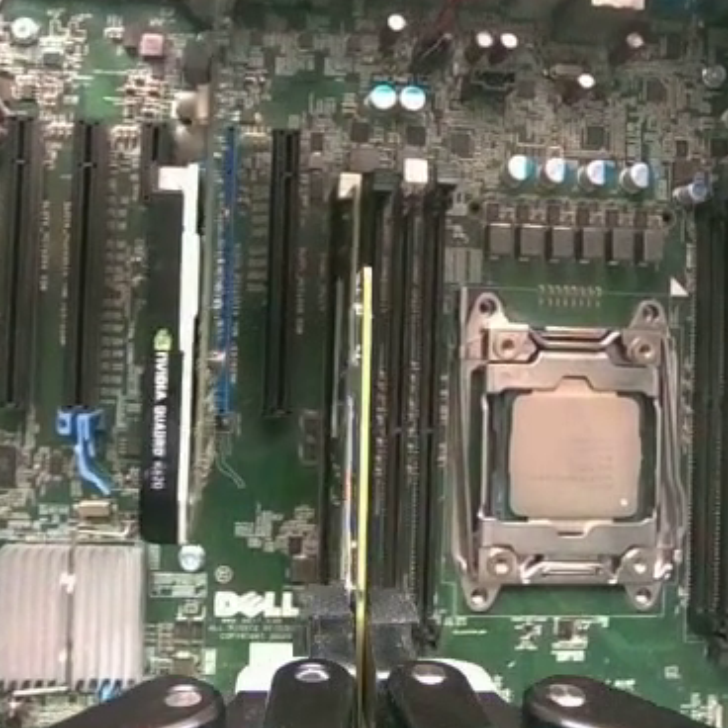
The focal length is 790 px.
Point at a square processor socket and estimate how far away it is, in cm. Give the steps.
Position in the image: (574, 454)
Edges: (575, 380), (575, 519)
Apparent size = 519 - 380 = 139 px
Actual size ≈ 4.4 cm
Distance from the camera = focal length × actual size / apparent size = 790 × 4.4 / 139 = 25.0 cm
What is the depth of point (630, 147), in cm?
26.3
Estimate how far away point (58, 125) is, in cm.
24.8
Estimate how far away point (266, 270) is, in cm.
25.1
